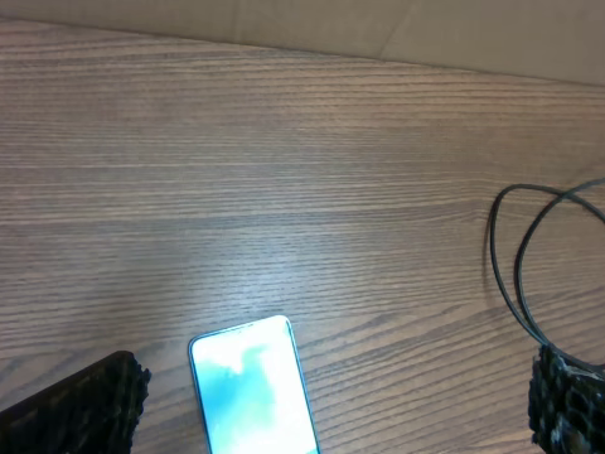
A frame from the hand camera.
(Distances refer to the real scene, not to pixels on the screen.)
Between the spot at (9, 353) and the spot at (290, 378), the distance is 7.3 in.
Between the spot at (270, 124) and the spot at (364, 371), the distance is 9.0 in.
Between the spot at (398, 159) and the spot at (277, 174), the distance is 4.8 in.
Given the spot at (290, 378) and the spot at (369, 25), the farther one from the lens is the spot at (369, 25).
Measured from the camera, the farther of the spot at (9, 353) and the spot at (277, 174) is the spot at (277, 174).
